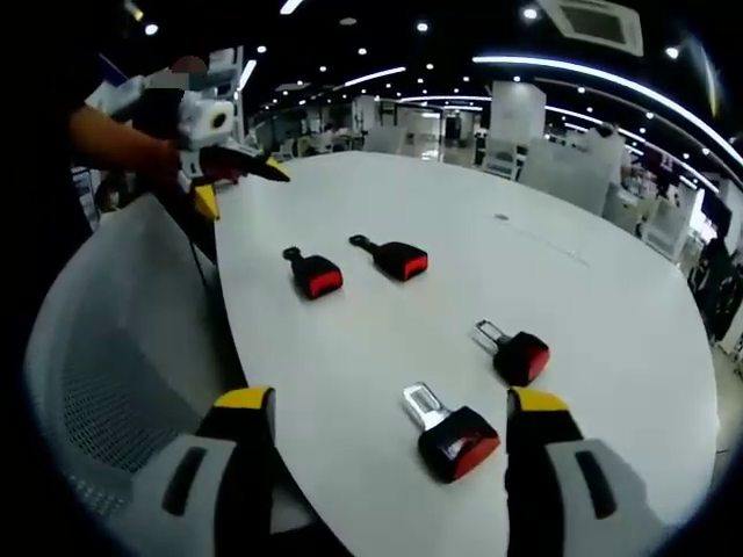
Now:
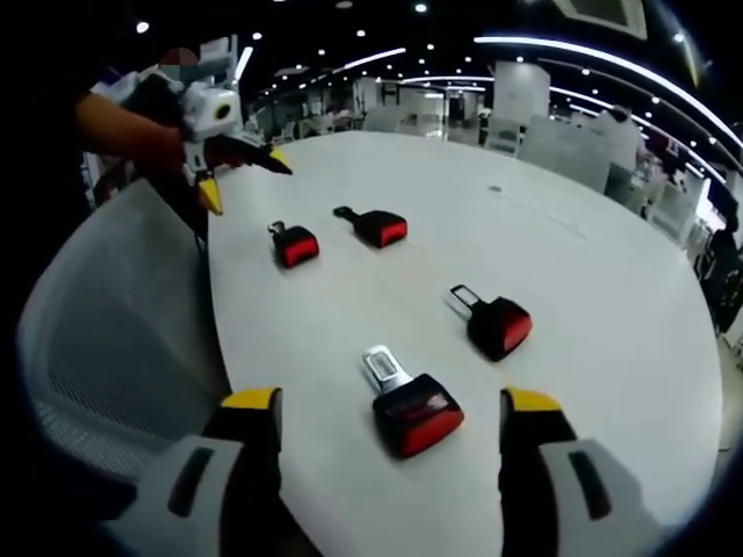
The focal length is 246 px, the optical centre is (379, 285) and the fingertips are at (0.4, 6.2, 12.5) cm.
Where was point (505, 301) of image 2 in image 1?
[527, 335]
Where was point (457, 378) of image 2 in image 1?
[488, 408]
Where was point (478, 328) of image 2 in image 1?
[504, 362]
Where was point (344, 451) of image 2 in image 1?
[385, 478]
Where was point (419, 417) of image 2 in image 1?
[462, 445]
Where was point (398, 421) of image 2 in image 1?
[443, 451]
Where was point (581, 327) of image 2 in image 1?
[590, 354]
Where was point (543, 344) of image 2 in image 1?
[560, 370]
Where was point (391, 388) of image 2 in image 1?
[435, 421]
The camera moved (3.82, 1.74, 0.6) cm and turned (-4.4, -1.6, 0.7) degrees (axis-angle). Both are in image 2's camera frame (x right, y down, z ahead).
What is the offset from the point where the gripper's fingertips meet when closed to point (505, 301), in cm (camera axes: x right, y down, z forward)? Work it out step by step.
Match in image 1: (527, 335)
Lens distortion: too large to triangulate
Estimated depth ≈ 20.6 cm
Right of the camera ≈ 11.7 cm
Down from the camera ≈ 1.5 cm
From the fingertips = (right, down, depth) − fingertips = (11.7, 1.5, 20.6) − (0.4, 6.2, 12.5) = (11.3, -4.7, 8.1) cm
Between the fingers? no
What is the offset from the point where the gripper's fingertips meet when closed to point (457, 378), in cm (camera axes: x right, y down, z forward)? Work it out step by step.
Match in image 1: (488, 408)
Lens distortion: too large to triangulate
Estimated depth ≈ 17.9 cm
Right of the camera ≈ 6.3 cm
Down from the camera ≈ 7.5 cm
From the fingertips = (right, down, depth) − fingertips = (6.3, 7.5, 17.9) − (0.4, 6.2, 12.5) = (5.9, 1.3, 5.4) cm
Between the fingers? no
